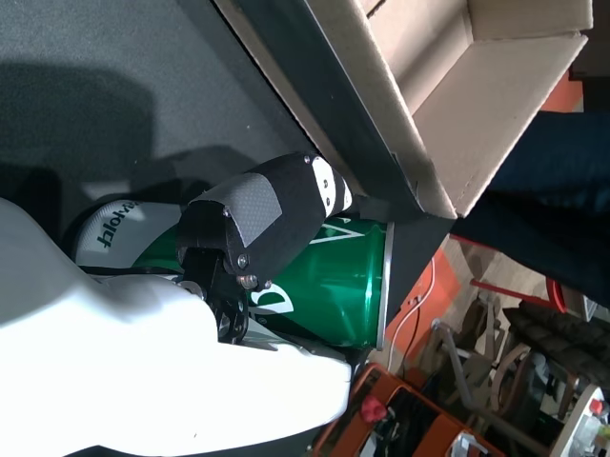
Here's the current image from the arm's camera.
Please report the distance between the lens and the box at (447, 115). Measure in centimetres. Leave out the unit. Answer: 29.8
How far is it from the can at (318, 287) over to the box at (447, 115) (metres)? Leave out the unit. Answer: 0.229
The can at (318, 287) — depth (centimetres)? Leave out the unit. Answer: 12.9
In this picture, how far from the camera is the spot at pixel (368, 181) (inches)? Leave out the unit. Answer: 10.9
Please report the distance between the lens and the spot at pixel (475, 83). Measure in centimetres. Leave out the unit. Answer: 30.1
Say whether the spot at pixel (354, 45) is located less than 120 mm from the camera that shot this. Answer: no
